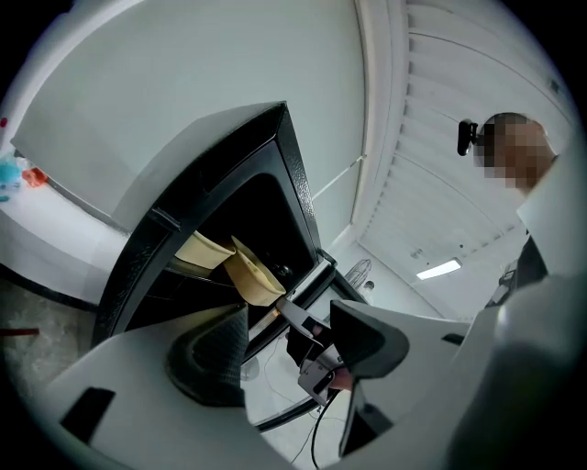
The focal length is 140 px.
Compute the depth of the spot at (381, 283) in camera coordinates.
(A) 10.3 feet (B) 5.4 feet (C) 37.6 feet (D) 19.7 feet
A

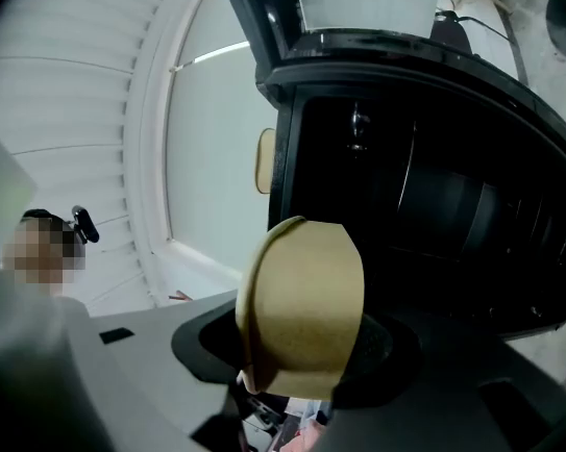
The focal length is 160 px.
Compute the depth of the spot at (207, 223) in camera coordinates.
(A) 4.1 feet (B) 2.0 feet
A

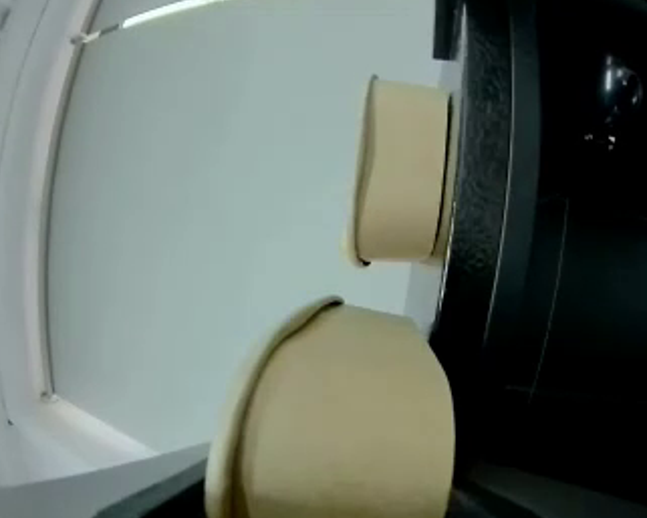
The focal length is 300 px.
Compute the depth of the spot at (238, 311) in camera coordinates.
(A) 6.0 feet (B) 2.8 feet (C) 8.7 feet (D) 4.1 feet
B

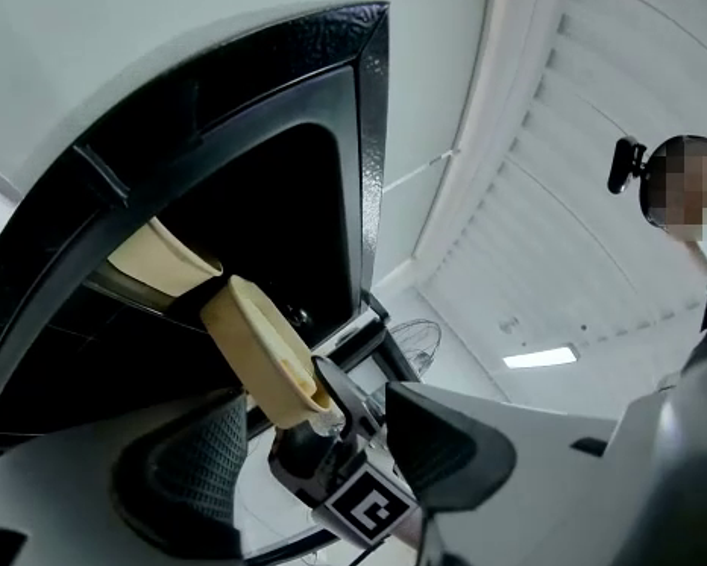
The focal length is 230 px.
Compute the depth of the spot at (455, 334) in camera coordinates.
(A) 8.3 feet (B) 12.4 feet
B

